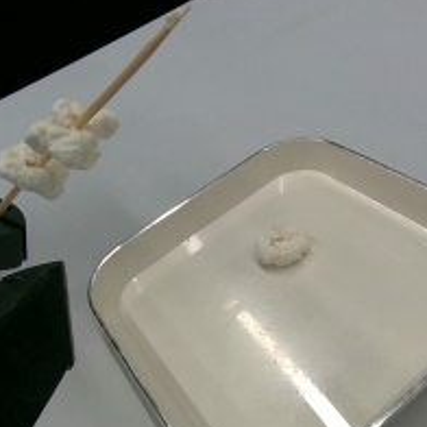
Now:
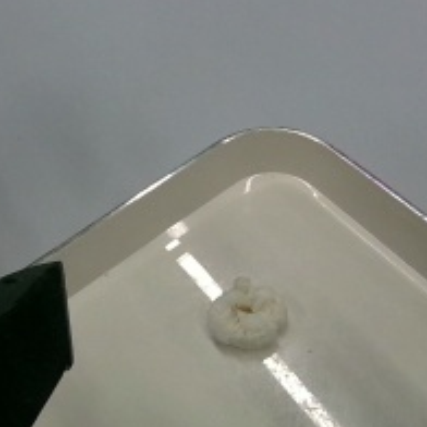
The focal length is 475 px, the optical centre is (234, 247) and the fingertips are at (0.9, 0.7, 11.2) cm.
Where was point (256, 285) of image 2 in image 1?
[286, 226]
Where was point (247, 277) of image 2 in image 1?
[280, 222]
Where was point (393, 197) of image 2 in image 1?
[388, 171]
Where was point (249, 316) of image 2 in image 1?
[282, 243]
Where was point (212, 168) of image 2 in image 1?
[257, 169]
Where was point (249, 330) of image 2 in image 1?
[281, 249]
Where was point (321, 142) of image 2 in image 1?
[332, 144]
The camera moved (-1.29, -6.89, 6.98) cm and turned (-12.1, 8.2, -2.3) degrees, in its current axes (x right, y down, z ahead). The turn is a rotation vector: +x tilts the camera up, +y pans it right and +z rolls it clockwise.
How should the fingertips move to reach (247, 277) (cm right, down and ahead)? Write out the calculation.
Match in image 1: (280, 222)
Lens distortion: small
With the camera's turn undone = (280, 222) rotated by (12.1, -8.2, 2.3) degrees = (215, 119)
Shift in y = 119 - 277 = -158 px
Pixels from centre = 119 - 247 = -128 px
Depth = (focal length * move down - pixels from centre * move ahead) / shift = (475 * (-6.89) - (-128) * 6.98) / (-158) = (-3272.75 - (-893.44)) / (-158) = -2379.31 / (-158) = 15.1 cm
Right of the camera = (x - centre x) * depth / focal length = (247 - 234) * 15.1 / 475 = 0.4 cm
Down from the camera = (y - centre y) * depth / focal length = (277 - 247) * 15.1 / 475 = 1.0 cm
From the fingertips = (right, down, depth) - fingertips = (0.4, 1.0, 15.1) - (0.9, 0.7, 11.2) = (-0.5, 0.3, 3.9) cm
If I closed now, would that point be between the fingertips? no
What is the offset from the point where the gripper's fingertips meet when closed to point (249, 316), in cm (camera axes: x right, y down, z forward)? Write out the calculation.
Match in image 1: (282, 243)
Lens distortion: small
With the camera's turn undone = (282, 243) rotated by (12.1, -8.2, 2.3) degrees = (216, 142)
Shift in y = 142 - 316 = -174 px
Pixels from centre = 142 - 247 = -105 px
Depth = (focal length * move down - pixels from centre * move ahead) / shift = (475 * (-6.89) - (-105) * 6.98) / (-174) = (-3272.75 - (-732.9)) / (-174) = -2539.85 / (-174) = 14.6 cm
Right of the camera = (x - centre x) * depth / focal length = (249 - 234) * 14.6 / 475 = 0.5 cm
Down from the camera = (y - centre y) * depth / focal length = (316 - 247) * 14.6 / 475 = 2.1 cm
From the fingertips = (right, down, depth) - fingertips = (0.5, 2.1, 14.6) - (0.9, 0.7, 11.2) = (-0.4, 1.4, 3.4) cm
If I closed now, would that point be between the fingertips? no
